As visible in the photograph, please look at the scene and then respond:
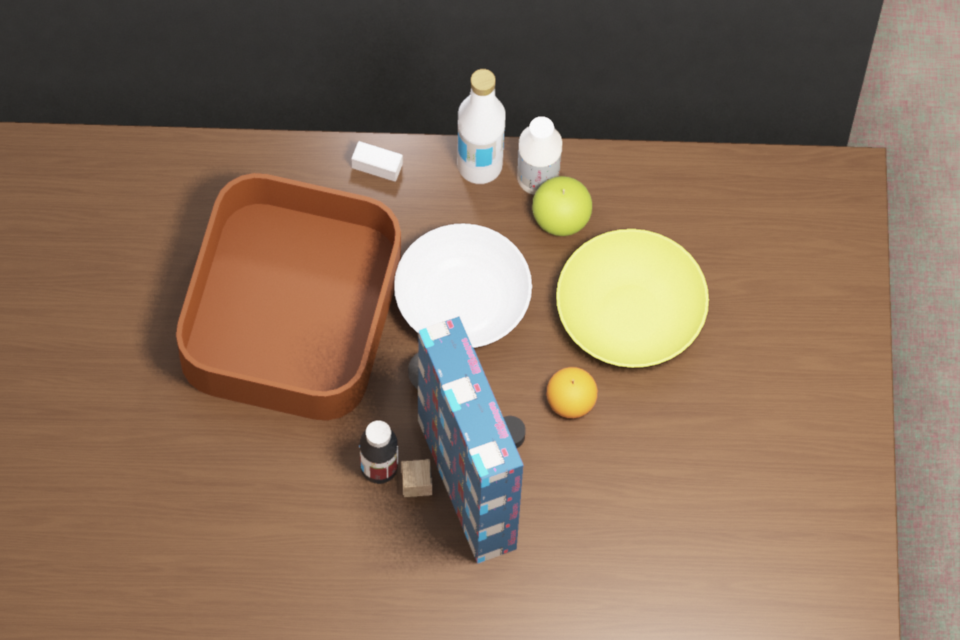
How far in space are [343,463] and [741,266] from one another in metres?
0.59

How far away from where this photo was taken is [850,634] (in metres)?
4.25

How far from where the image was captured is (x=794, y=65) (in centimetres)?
485.9

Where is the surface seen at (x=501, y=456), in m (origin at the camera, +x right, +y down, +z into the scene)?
(0.025, 0.161, 4.031)

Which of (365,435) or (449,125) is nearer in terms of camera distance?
(365,435)

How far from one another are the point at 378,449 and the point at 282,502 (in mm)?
158

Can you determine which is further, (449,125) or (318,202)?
(449,125)

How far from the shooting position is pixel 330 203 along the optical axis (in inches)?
174.29

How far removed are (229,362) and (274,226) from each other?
20.2 cm

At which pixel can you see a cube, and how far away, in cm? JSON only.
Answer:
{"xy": [416, 478], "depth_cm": 428.3}

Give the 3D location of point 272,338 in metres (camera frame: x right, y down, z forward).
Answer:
(-0.268, 0.024, 4.395)

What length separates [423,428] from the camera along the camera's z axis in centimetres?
433.1

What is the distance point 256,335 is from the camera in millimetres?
4396

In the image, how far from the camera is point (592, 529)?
169.17 inches

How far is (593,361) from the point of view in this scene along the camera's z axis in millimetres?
4393

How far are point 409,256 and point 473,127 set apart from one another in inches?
7.44

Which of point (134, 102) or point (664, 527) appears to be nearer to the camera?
point (664, 527)

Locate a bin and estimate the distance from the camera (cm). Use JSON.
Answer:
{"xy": [289, 296], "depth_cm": 442.0}

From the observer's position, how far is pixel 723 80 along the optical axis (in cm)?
490.4
